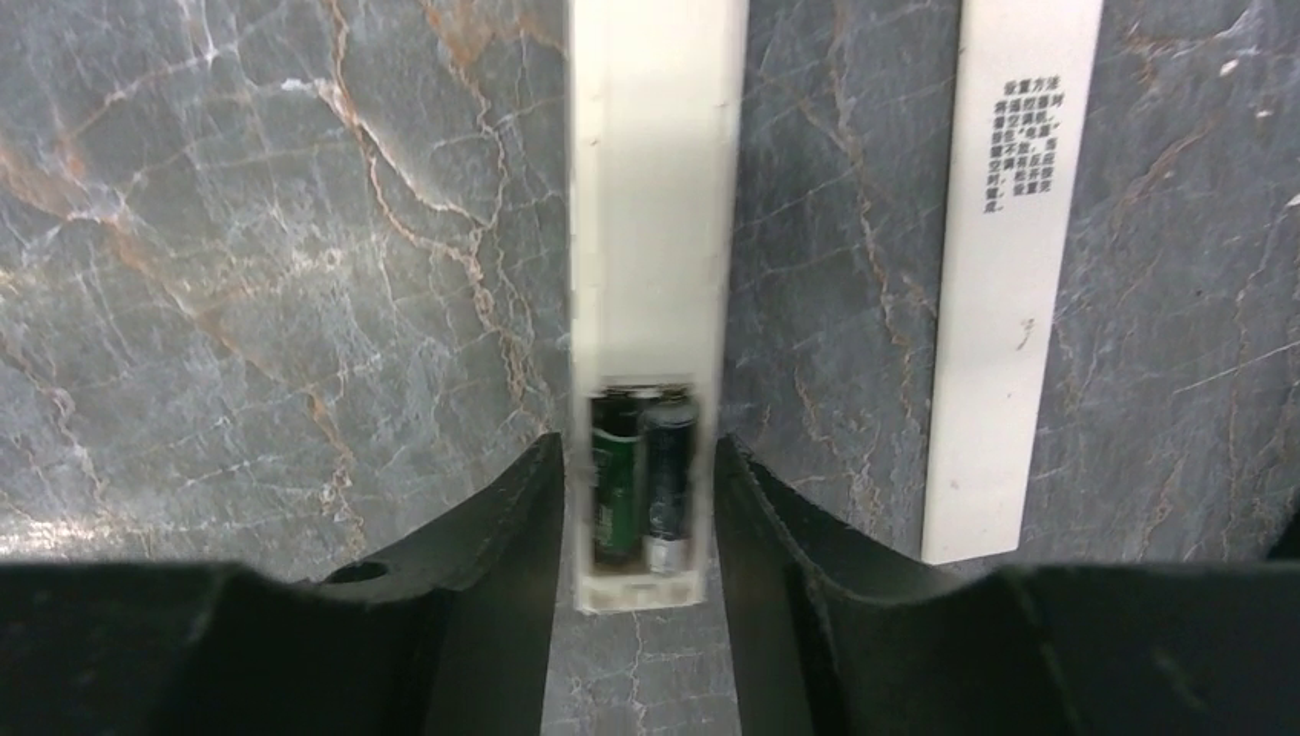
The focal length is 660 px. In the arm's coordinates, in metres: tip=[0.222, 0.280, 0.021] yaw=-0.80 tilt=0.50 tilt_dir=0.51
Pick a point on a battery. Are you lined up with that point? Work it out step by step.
Battery: at (670, 420)
Where the gripper would land: (639, 444)
Offset right in the image ≈ 0.005 m
Offset up in the image ≈ 0.011 m
Image right, in the arm's axes = (cos(yaw), sin(yaw)) = (cos(-0.80), sin(-0.80)) = (0.697, -0.717)
Image up, in the arm's axes = (-sin(yaw), cos(yaw)) = (0.717, 0.697)
Move = offset right × image right + offset up × image up = 0.005 × (0.697, -0.717) + 0.011 × (0.717, 0.697) = (0.011, 0.004) m
Target = tip + move = (0.222, 0.280) + (0.011, 0.004) = (0.233, 0.284) m
Length of the move = √(0.011² + 0.004²) = 0.012 m
Lined up (within 0.02 m)? 0.012 < 0.02, so yes
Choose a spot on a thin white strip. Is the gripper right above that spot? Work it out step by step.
Thin white strip: at (1026, 37)
Where the gripper would land: (639, 444)
Offset right in the image ≈ 0.080 m
Offset up in the image ≈ 0.084 m
Image right, in the arm's axes = (cos(yaw), sin(yaw)) = (cos(-0.80), sin(-0.80)) = (0.697, -0.717)
Image up, in the arm's axes = (-sin(yaw), cos(yaw)) = (0.717, 0.697)
Move = offset right × image right + offset up × image up = 0.080 × (0.697, -0.717) + 0.084 × (0.717, 0.697) = (0.116, 0.001) m
Target = tip + move = (0.222, 0.280) + (0.116, 0.001) = (0.338, 0.281) m
Length of the move = √(0.116² + 0.001²) = 0.116 m
Lined up (within 0.02 m)? 0.116 ≥ 0.02, so no
